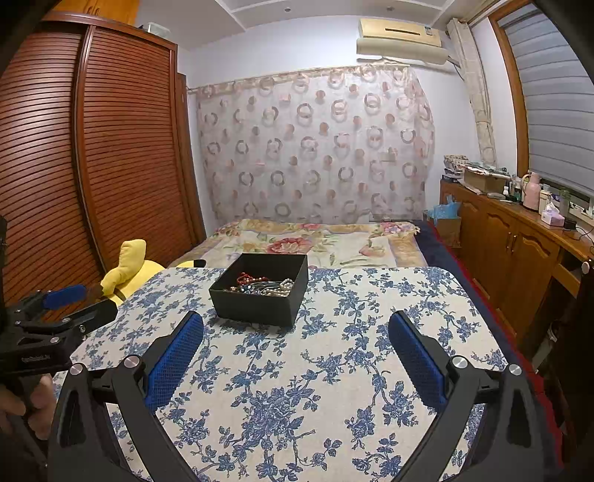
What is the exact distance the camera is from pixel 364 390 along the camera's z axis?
0.685ft

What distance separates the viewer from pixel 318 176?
6.781 feet

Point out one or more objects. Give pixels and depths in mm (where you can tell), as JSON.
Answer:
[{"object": "wooden wardrobe", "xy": [92, 148]}, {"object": "yellow plush toy", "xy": [129, 267], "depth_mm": 612}, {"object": "black open box", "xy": [255, 305], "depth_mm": 314}, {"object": "wooden sideboard", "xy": [519, 245]}]

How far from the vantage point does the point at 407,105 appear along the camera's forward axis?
5.284 feet

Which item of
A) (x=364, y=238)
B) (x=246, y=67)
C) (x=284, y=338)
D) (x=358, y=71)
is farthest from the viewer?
(x=246, y=67)

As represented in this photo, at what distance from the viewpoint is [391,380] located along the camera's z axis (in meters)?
0.214

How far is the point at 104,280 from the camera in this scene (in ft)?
1.700

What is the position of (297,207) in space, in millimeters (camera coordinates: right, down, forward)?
(20, -425, 2220)

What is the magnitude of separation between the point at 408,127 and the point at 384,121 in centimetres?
23.9

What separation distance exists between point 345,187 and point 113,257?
75.56 inches

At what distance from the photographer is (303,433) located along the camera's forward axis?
0.171 meters

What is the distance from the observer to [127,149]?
79.6 cm

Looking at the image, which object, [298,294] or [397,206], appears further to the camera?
[397,206]

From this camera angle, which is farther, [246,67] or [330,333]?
[246,67]

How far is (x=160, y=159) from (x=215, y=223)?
1407 millimetres

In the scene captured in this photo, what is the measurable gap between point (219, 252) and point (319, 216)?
127.1cm

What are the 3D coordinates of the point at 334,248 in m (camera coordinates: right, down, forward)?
(0.208, -0.011, 1.217)

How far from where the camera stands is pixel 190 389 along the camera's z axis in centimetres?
22.0
